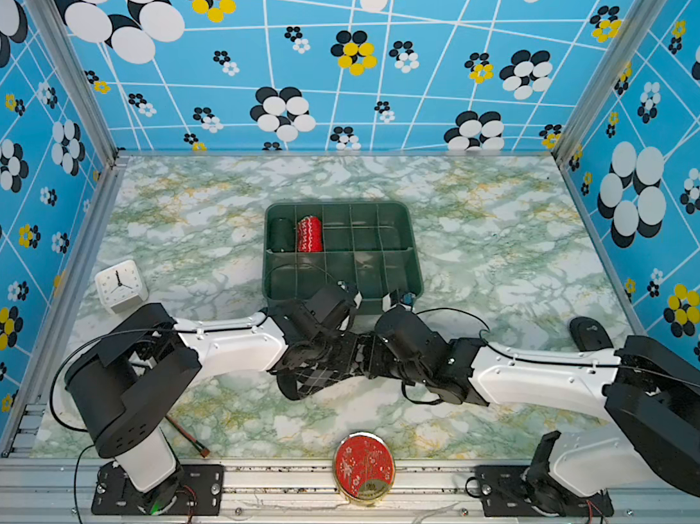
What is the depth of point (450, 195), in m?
1.137
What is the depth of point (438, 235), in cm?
107.1
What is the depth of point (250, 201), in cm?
113.2
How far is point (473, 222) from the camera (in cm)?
109.1
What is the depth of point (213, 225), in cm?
108.8
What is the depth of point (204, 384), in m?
0.863
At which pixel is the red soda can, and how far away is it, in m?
(309, 232), 1.000 m
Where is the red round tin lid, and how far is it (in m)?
(365, 465), 0.747 m
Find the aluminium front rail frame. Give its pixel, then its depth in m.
(62, 521), 0.720 m
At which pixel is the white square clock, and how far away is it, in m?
(121, 287), 0.953 m
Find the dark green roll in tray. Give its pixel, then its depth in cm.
(282, 227), 102.2 cm
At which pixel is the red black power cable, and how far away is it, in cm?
(205, 451), 78.9 cm
